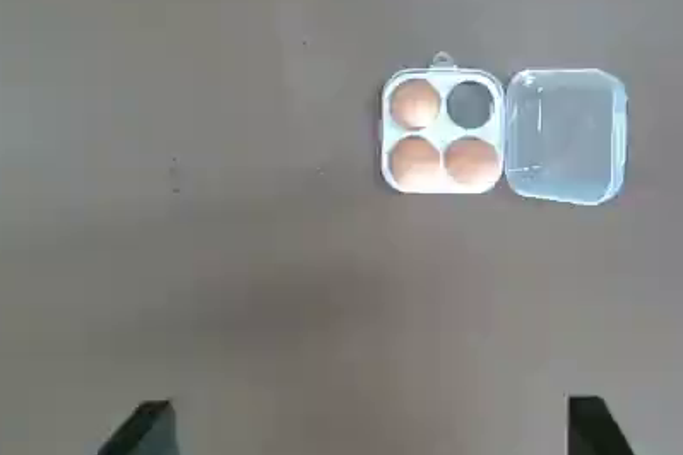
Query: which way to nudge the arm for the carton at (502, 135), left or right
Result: right
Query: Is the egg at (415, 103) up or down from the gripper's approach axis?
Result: up
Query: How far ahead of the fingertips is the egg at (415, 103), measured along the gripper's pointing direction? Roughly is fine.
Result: approx. 40cm
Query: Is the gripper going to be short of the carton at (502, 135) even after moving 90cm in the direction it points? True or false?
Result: false
